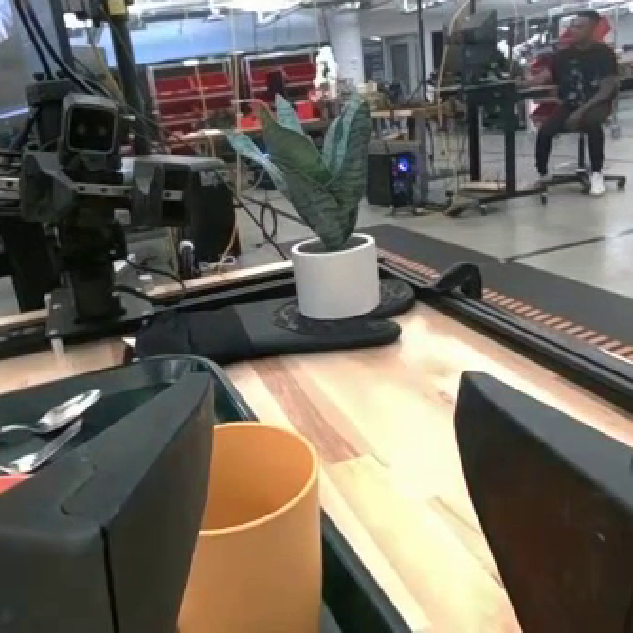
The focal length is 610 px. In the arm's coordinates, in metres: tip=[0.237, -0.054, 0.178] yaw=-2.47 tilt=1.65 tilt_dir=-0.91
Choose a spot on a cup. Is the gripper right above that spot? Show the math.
Cup: at (253, 594)
Spot straight below the gripper: below the image
Error right in the image ≈ -0.035 m
Error up in the image ≈ 0.096 m
Image right, in the arm's axes = (cos(yaw), sin(yaw)) = (cos(-2.47), sin(-2.47)) = (-0.783, -0.622)
Image up, in the arm's axes = (-sin(yaw), cos(yaw)) = (0.622, -0.783)
Move = error right × image right + error up × image up = -0.035 × (-0.783, -0.622) + 0.096 × (0.622, -0.783) = (0.087, -0.053) m
Goal = tip + move = (0.237, -0.054) + (0.087, -0.053) = (0.324, -0.107) m
Length of the move = √(0.087² + (-0.053)²) = 0.102 m
Lined up (within 0.02 m)? 0.102 ≥ 0.02, so no
